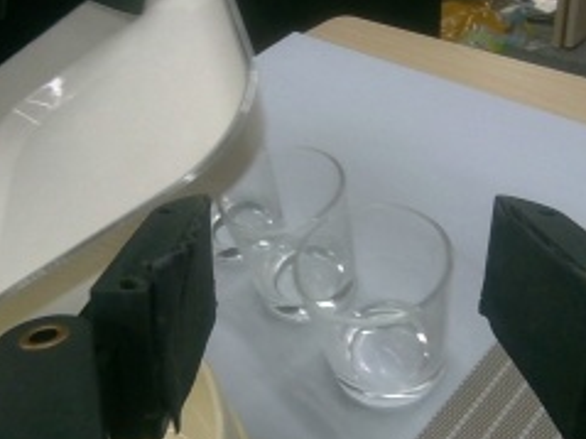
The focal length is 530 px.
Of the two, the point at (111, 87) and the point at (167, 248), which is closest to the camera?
The point at (167, 248).
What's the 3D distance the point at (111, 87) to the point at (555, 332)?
22.6 cm.
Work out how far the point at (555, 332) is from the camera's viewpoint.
7.6 cm.
